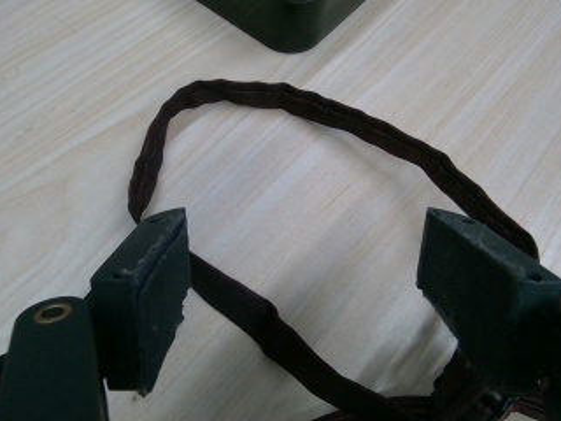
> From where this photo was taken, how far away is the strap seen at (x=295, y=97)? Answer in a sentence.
The estimated depth of the strap seen at (x=295, y=97) from the camera is 174 mm.
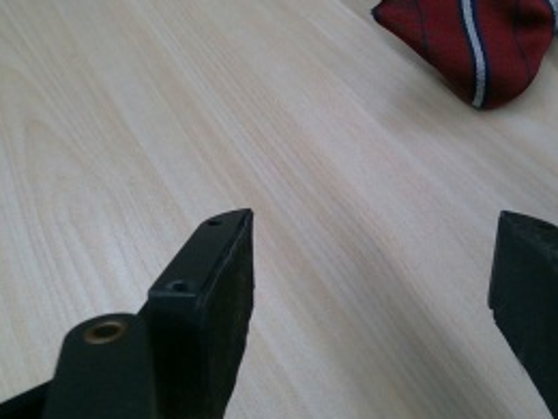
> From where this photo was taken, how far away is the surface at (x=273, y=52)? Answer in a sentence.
The estimated depth of the surface at (x=273, y=52) from the camera is 208 mm.
